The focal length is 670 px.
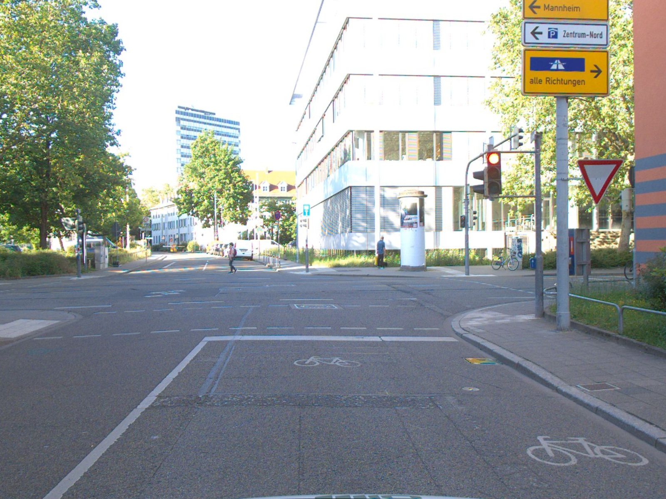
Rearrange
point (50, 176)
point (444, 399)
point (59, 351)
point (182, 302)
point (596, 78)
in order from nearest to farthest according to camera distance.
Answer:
point (444, 399) < point (59, 351) < point (596, 78) < point (182, 302) < point (50, 176)

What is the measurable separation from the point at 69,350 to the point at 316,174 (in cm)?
5967

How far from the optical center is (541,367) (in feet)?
27.9

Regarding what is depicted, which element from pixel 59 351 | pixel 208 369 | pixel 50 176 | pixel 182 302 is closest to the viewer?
pixel 208 369

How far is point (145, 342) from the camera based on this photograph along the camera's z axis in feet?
36.6

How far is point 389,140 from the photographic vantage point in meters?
52.3

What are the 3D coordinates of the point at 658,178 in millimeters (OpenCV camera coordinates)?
(7966, -1653, 16448)

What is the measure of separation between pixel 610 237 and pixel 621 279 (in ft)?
96.8

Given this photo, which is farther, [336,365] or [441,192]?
[441,192]

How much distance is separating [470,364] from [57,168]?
114 ft

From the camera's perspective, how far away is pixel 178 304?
17.8 m

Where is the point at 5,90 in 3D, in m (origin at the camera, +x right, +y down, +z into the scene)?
(-15.94, -7.40, 32.64)

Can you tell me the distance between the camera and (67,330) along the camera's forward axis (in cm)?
1343

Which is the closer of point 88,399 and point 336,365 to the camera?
point 88,399

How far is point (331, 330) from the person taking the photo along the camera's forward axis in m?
12.2

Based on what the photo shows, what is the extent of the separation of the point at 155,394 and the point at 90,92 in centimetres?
2892

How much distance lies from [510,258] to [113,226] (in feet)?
112

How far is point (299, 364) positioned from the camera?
28.8ft

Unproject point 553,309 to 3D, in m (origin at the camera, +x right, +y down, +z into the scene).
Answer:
(4.38, 1.14, 13.34)

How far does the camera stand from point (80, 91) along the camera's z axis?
32507 millimetres

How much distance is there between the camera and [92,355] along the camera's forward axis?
1009cm

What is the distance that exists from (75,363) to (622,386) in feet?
23.4

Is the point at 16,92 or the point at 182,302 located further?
the point at 16,92
